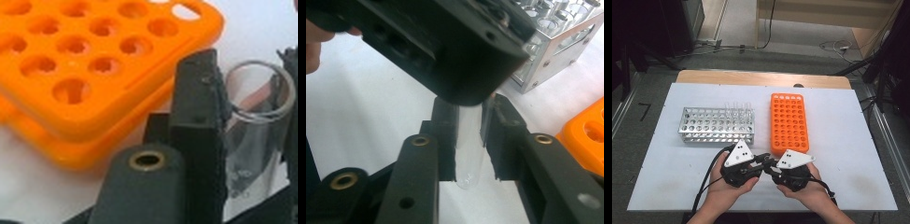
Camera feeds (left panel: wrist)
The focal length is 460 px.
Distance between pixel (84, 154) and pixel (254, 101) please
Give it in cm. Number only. 13.6
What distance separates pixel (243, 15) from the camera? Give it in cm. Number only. 35.0
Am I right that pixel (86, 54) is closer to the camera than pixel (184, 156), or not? no
